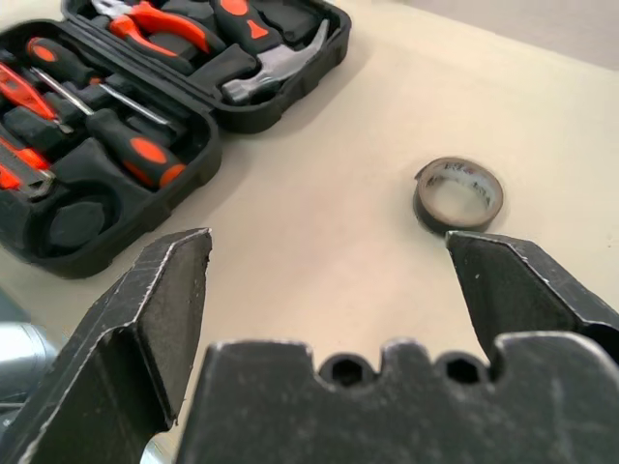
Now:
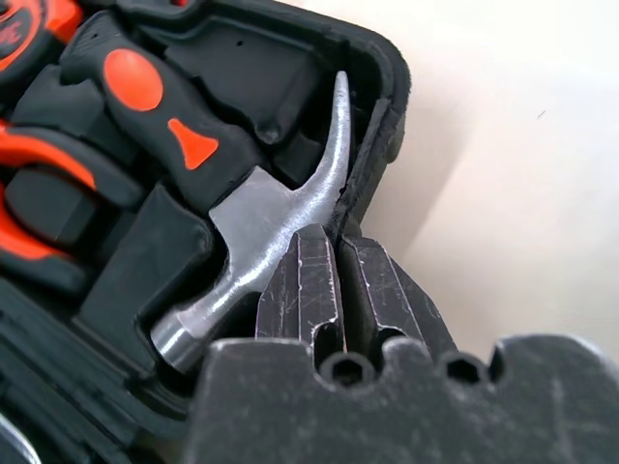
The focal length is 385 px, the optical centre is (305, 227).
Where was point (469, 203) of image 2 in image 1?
[365, 95]
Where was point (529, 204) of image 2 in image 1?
[392, 98]
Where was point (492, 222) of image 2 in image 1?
[374, 103]
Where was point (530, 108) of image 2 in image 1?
[400, 62]
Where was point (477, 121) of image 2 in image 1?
[375, 64]
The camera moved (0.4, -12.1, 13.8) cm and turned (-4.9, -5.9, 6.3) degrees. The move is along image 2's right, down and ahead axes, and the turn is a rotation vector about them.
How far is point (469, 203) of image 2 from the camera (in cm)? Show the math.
Same point in image 1: (365, 95)
Lens distortion: small
With the camera's turn undone = (365, 95) rotated by (4.9, 5.9, -6.3) degrees = (392, 45)
Disparity in y = 45 - 203 = -158 px
Pixels from centre = 45 - 227 = -182 px
Depth = (focal length × move down - pixels from centre × move ahead) / disparity = (385 × (-12.1) - (-182) × 13.8) / (-158) = (-4658.5 - (-2511.6)) / (-158) = -2146.9 / (-158) = 13.6 cm
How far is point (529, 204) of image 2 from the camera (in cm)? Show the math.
Same point in image 1: (392, 98)
Lens distortion: small
With the camera's turn undone = (392, 98) rotated by (4.9, 5.9, -6.3) degrees = (421, 44)
Disparity in y = 44 - 204 = -160 px
Pixels from centre = 44 - 227 = -183 px
Depth = (focal length × move down - pixels from centre × move ahead) / disparity = (385 × (-12.1) - (-183) × 13.8) / (-160) = (-4658.5 - (-2525.4)) / (-160) = -2133.1 / (-160) = 13.3 cm
